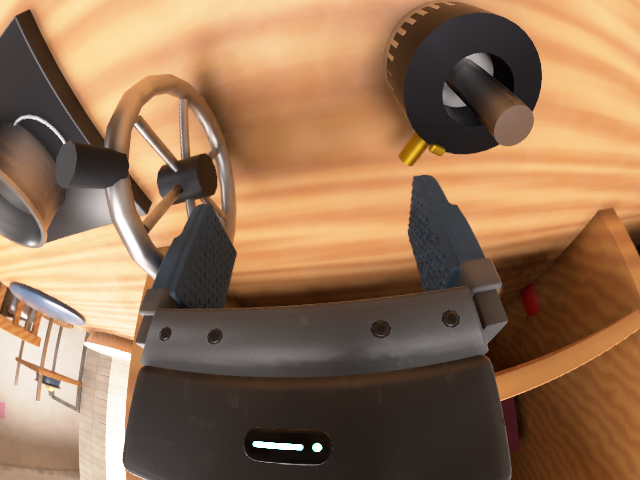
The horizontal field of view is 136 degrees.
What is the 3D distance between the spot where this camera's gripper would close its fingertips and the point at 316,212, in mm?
154

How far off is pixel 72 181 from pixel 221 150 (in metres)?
0.14

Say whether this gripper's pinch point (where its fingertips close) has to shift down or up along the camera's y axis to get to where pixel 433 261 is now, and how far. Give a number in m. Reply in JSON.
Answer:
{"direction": "down", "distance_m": 0.019}

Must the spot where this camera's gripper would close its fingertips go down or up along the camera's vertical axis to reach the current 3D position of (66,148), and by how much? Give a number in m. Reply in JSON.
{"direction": "up", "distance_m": 0.020}

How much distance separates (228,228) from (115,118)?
0.12m

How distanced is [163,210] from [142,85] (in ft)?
0.21

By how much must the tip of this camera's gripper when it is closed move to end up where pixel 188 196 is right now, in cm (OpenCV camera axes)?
(-7.1, -1.4, 0.7)

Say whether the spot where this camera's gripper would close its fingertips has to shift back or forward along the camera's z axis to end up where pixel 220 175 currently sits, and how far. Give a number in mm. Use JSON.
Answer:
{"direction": "forward", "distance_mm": 65}

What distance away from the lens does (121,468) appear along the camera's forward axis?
1207 millimetres

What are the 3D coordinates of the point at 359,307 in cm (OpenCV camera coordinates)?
(1.0, 1.7, 6.6)

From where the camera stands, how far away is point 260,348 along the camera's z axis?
6.2 centimetres

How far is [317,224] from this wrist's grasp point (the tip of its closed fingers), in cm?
17.1

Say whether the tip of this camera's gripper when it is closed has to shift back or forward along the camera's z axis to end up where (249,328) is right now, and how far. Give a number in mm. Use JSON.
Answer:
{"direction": "back", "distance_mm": 65}

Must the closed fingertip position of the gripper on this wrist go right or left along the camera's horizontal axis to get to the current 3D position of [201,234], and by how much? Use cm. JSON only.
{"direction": "left", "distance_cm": 4.9}

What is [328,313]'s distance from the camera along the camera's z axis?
66 millimetres

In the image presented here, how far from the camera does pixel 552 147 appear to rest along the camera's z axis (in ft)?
0.67

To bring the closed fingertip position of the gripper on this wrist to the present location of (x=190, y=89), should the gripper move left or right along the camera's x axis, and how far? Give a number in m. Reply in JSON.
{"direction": "left", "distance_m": 0.078}

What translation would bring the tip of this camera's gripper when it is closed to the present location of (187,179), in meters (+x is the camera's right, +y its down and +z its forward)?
(-0.069, -0.022, 0.000)

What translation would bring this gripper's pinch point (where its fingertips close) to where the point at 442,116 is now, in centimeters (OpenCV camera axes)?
(7.7, -6.4, 0.9)

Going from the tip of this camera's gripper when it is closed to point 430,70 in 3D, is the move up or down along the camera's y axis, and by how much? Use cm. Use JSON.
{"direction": "up", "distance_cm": 8.0}
